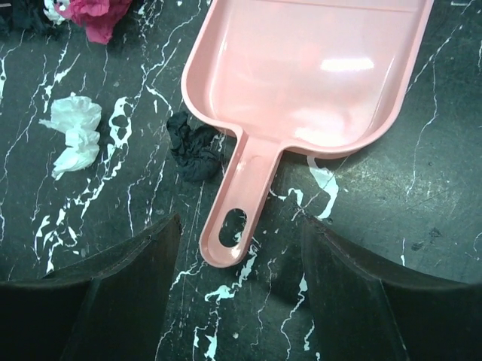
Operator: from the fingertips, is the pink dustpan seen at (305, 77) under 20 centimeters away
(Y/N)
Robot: Y
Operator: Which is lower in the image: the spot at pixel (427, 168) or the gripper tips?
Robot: the gripper tips
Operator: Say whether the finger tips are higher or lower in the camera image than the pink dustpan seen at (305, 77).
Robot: lower
